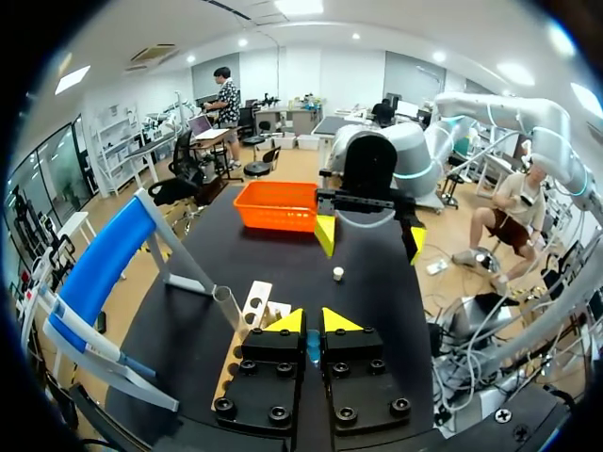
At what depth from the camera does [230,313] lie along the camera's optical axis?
0.20 metres

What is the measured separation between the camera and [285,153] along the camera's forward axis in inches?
130.44

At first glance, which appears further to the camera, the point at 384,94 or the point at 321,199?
the point at 384,94

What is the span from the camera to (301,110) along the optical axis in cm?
319.4

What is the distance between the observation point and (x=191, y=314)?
14.31 inches

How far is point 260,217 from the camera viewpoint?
550mm

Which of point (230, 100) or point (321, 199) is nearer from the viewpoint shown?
point (321, 199)

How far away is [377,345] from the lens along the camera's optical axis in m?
0.07

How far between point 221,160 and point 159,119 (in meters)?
1.20

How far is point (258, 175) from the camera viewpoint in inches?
73.47

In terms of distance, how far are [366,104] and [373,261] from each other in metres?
4.98

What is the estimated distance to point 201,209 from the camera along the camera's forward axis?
75.18 inches

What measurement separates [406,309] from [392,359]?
0.12 meters

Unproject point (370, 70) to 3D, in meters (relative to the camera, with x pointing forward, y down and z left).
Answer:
(3.420, -3.999, -1.419)

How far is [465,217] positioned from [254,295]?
2.81 m

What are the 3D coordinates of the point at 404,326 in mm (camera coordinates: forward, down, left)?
(363, 193, -198)

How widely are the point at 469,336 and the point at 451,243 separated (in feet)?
4.09

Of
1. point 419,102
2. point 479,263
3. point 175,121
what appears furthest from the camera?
point 419,102

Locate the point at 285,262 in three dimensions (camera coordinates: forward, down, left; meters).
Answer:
(0.494, 0.066, 0.064)

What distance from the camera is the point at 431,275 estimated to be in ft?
4.60

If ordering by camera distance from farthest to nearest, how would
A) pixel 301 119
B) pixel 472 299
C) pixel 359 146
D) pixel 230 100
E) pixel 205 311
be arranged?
pixel 301 119 → pixel 230 100 → pixel 472 299 → pixel 205 311 → pixel 359 146

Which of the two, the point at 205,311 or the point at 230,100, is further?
the point at 230,100

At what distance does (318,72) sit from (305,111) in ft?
5.22
